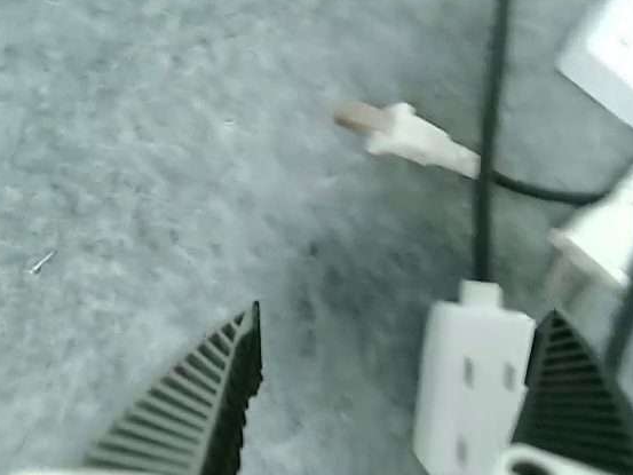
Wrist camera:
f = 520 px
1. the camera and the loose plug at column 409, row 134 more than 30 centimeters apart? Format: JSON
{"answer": false}
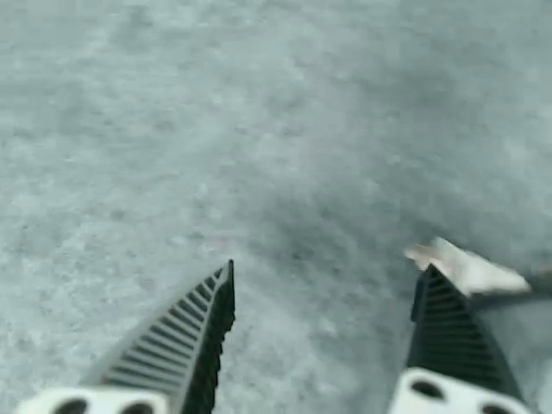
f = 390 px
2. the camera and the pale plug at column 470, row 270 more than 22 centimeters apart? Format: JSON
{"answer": false}
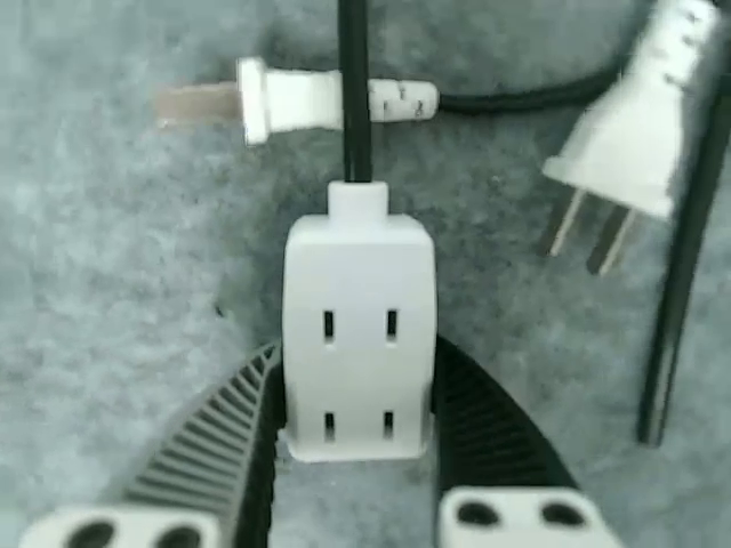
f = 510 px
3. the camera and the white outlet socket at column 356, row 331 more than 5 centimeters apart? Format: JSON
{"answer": true}
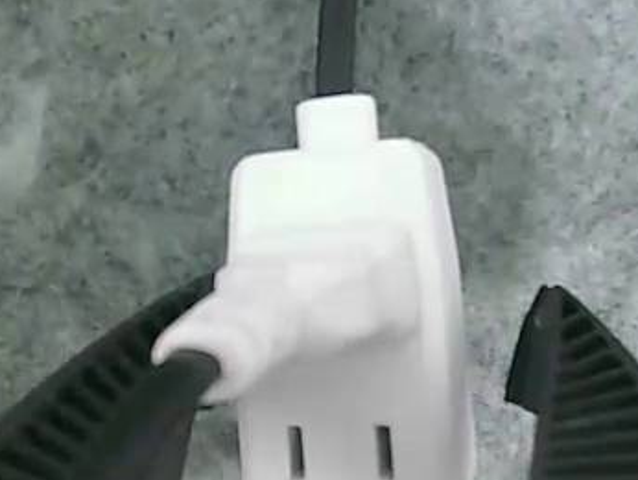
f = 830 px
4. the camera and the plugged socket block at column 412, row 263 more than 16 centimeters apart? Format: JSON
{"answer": false}
